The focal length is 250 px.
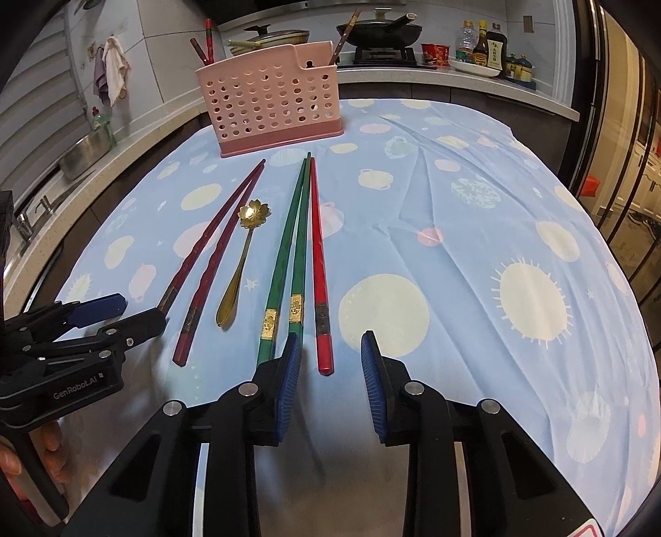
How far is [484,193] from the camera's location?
0.669 ft

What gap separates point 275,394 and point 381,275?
10.3cm

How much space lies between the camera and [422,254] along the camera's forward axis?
0.540 feet

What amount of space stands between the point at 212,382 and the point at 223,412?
0.070 metres

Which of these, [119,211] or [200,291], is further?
[119,211]

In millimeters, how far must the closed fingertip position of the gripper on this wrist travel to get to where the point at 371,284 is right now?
47

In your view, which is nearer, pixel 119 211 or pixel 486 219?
pixel 486 219

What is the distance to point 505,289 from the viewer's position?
0.139 m

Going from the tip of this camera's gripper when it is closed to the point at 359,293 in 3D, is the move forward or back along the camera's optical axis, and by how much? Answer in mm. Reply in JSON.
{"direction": "forward", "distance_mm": 22}

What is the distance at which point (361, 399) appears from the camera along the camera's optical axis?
112mm

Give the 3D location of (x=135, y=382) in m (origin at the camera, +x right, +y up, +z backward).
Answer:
(-0.132, -0.070, -0.123)

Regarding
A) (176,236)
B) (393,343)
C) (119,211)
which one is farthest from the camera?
(119,211)

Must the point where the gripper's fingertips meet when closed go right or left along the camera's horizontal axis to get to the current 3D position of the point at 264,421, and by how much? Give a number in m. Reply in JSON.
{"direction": "left", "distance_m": 0.021}

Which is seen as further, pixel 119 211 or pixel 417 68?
pixel 417 68

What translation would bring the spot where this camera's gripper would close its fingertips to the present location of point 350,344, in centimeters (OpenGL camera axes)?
(0.8, 0.1, -0.2)

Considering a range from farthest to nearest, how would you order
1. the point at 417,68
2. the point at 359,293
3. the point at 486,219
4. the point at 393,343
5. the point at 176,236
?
the point at 417,68 → the point at 176,236 → the point at 486,219 → the point at 359,293 → the point at 393,343

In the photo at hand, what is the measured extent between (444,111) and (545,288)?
40.9cm

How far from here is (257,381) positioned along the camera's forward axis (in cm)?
8.3

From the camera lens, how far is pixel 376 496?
8.1cm

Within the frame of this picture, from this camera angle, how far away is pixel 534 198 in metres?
0.198

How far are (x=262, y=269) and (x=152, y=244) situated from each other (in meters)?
0.144

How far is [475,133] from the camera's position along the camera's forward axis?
0.311m

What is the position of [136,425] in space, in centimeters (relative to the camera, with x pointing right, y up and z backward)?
(-12.2, -9.2, -10.4)

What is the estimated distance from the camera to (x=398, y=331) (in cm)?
13.3

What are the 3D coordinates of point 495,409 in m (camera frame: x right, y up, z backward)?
(0.051, -0.041, -0.060)

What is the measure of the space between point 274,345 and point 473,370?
10.7 cm

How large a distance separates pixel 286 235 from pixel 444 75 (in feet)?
2.316
